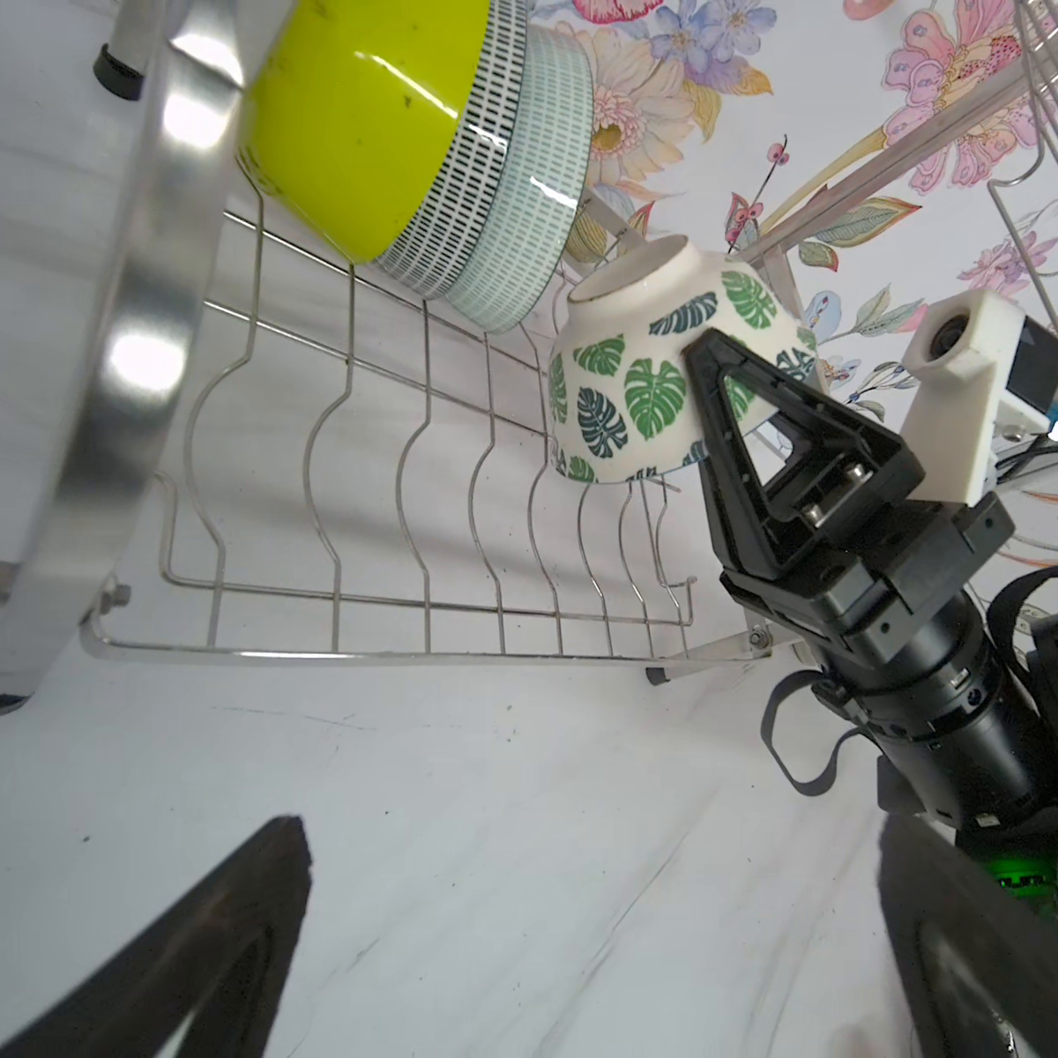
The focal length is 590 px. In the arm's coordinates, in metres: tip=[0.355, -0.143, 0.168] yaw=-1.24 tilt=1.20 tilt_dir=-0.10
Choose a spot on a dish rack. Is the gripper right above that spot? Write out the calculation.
Dish rack: pixel (142, 302)
Where the gripper would land: (218, 882)
Error right in the picture ≈ -0.080 m
Error up in the picture ≈ 0.063 m
Picture right, in the arm's axes = (cos(yaw), sin(yaw)) = (cos(-1.24), sin(-1.24)) = (0.325, -0.946)
Picture up, in the arm's axes = (-sin(yaw), cos(yaw)) = (0.946, 0.325)
Move = error right × picture right + error up × picture up = -0.080 × (0.325, -0.946) + 0.063 × (0.946, 0.325) = (0.034, 0.096) m
Target = tip + move = (0.355, -0.143) + (0.034, 0.096) = (0.389, -0.047) m
Length of the move = √(0.034² + 0.096²) = 0.102 m
Lined up (within 0.02 m)? 0.102 ≥ 0.02, so no
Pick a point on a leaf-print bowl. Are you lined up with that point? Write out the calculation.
Leaf-print bowl: pixel (629, 393)
Where the gripper would land: (218, 882)
Error right in the picture ≈ 0.052 m
Error up in the picture ≈ 0.143 m
Picture right, in the arm's axes = (cos(yaw), sin(yaw)) = (cos(-1.24), sin(-1.24)) = (0.325, -0.946)
Picture up, in the arm's axes = (-sin(yaw), cos(yaw)) = (0.946, 0.325)
Move = error right × picture right + error up × picture up = 0.052 × (0.325, -0.946) + 0.143 × (0.946, 0.325) = (0.152, -0.003) m
Target = tip + move = (0.355, -0.143) + (0.152, -0.003) = (0.507, -0.146) m
Length of the move = √(0.152² + (-0.003)²) = 0.152 m
Lined up (within 0.02 m)? 0.152 ≥ 0.02, so no
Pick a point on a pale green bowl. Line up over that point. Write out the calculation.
Pale green bowl: pixel (527, 183)
Where the gripper would land: (218, 882)
Error right in the picture ≈ -0.003 m
Error up in the picture ≈ 0.195 m
Picture right, in the arm's axes = (cos(yaw), sin(yaw)) = (cos(-1.24), sin(-1.24)) = (0.325, -0.946)
Picture up, in the arm's axes = (-sin(yaw), cos(yaw)) = (0.946, 0.325)
Move = error right × picture right + error up × picture up = -0.003 × (0.325, -0.946) + 0.195 × (0.946, 0.325) = (0.183, 0.066) m
Target = tip + move = (0.355, -0.143) + (0.183, 0.066) = (0.538, -0.077) m
Length of the move = √(0.183² + 0.066²) = 0.195 m
Already lined up (within 0.02 m)? 0.195 ≥ 0.02, so no
